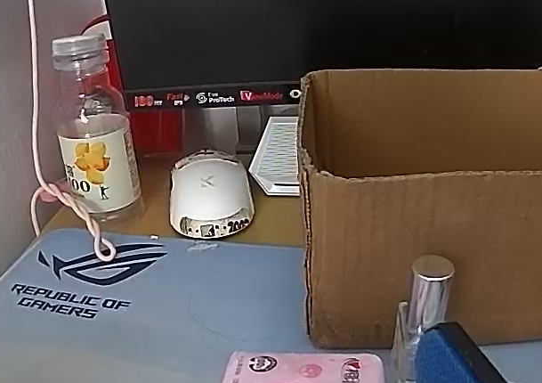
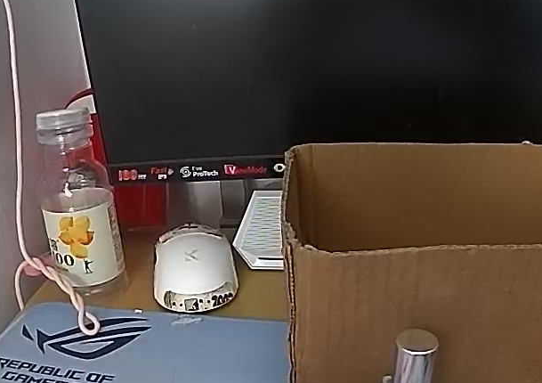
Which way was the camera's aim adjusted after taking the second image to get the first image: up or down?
Down
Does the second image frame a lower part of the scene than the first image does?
No
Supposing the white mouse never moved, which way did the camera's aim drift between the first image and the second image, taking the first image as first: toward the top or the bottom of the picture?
The top
